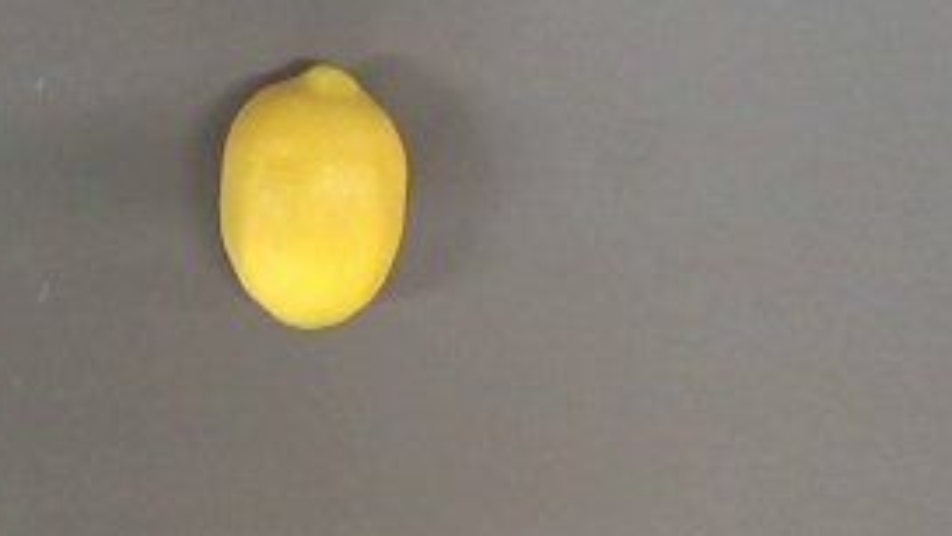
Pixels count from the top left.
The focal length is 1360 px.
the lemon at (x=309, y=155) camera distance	45 centimetres
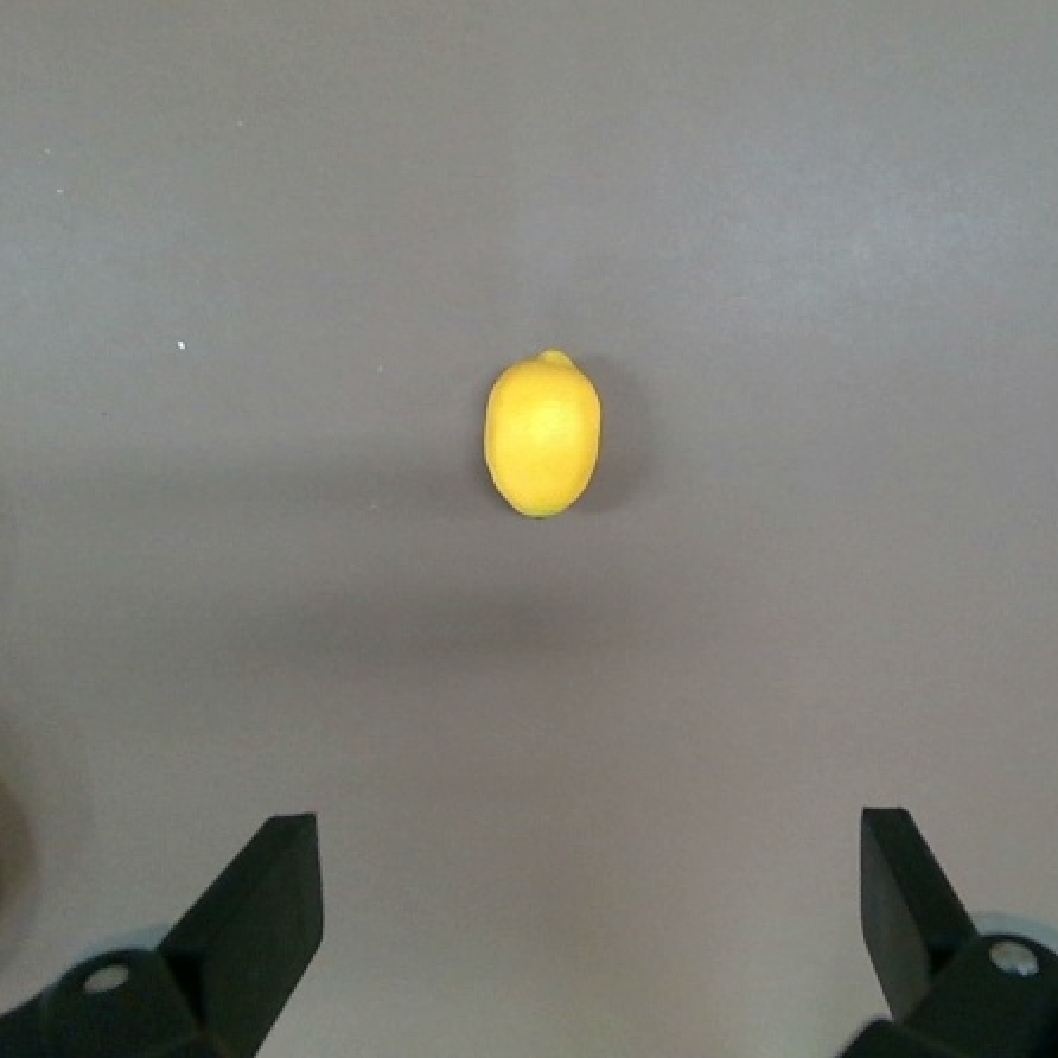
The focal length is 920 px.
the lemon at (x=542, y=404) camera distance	49 centimetres
